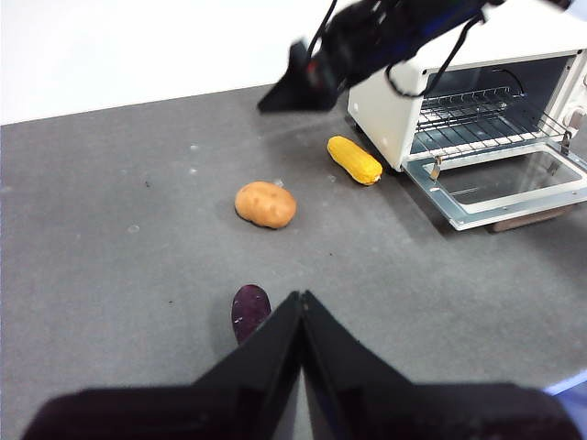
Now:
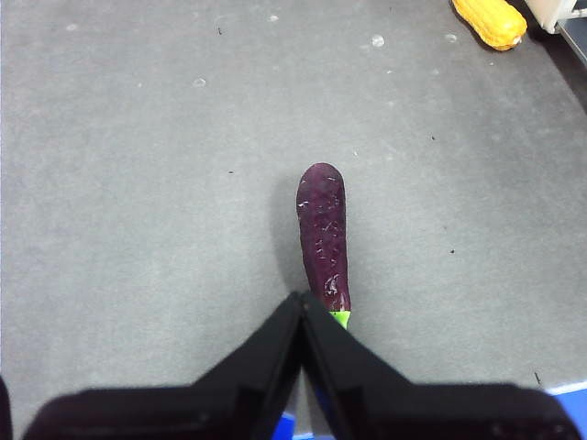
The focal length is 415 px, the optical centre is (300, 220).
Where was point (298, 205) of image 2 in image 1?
[234, 322]
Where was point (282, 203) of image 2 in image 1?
[219, 322]
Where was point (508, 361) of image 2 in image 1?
hidden
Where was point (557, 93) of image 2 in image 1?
[411, 212]
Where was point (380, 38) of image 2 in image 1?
[279, 181]
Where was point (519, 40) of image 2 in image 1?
[379, 178]
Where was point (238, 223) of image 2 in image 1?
[182, 345]
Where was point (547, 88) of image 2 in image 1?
[403, 209]
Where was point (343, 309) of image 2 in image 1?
hidden
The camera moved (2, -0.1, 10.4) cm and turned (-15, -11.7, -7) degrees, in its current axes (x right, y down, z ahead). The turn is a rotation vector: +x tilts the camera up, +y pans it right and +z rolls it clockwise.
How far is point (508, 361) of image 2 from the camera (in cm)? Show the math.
Match in image 1: hidden, so can't triangulate
Estimated depth ≈ 31.7 cm
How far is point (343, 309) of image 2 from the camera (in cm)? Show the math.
Match in image 1: hidden, so can't triangulate
Estimated depth ≈ 31.2 cm
